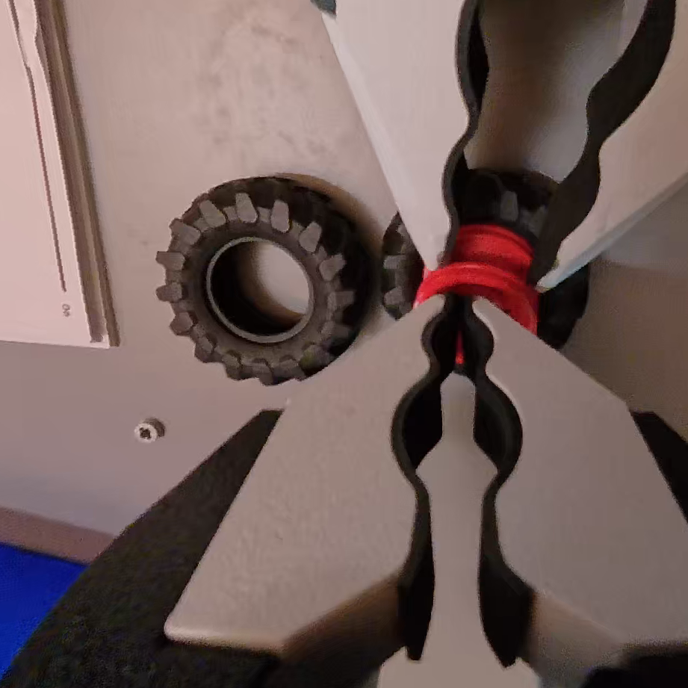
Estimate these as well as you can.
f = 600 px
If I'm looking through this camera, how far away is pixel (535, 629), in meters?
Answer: It's about 0.065 meters away.
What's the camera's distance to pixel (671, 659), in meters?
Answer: Somewhere near 0.056 meters.
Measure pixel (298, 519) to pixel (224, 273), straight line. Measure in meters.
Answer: About 0.116 meters apart.
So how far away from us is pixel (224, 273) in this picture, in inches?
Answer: I'd say 7.2 inches.
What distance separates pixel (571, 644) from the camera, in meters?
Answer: I'd estimate 0.062 meters.
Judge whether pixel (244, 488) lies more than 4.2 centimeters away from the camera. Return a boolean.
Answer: true
